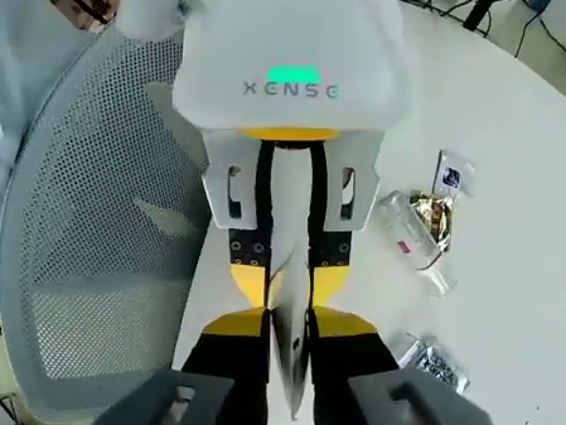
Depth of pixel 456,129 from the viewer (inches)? 11.2 inches
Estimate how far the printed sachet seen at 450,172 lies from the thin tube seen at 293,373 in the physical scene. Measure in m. 0.290 metres
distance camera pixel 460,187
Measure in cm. 27.0 centimetres
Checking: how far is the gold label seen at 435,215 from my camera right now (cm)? 26.2 centimetres
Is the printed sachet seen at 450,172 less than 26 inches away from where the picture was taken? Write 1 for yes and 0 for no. 1
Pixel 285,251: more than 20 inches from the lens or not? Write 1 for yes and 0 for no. 0
